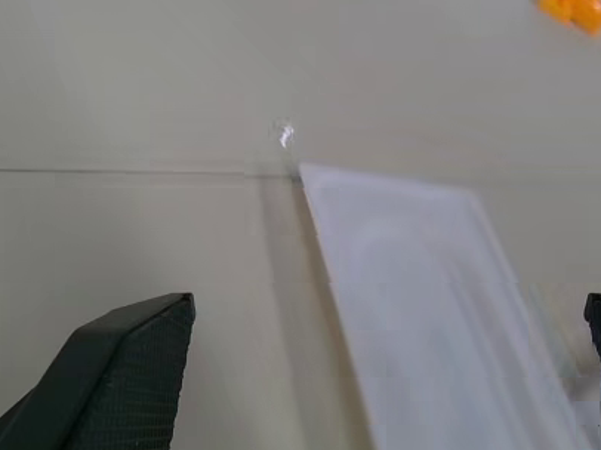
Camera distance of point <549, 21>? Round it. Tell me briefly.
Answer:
Its depth is about 48 cm.
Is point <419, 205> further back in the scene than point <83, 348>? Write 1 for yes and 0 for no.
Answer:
1
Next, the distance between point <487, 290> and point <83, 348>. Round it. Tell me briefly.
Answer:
That's roughly 18 cm.
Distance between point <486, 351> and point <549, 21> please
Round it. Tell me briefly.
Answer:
They're about 38 cm apart.
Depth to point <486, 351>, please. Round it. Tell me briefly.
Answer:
Estimated at 20 cm.
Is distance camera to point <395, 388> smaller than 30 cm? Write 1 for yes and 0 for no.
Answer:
1
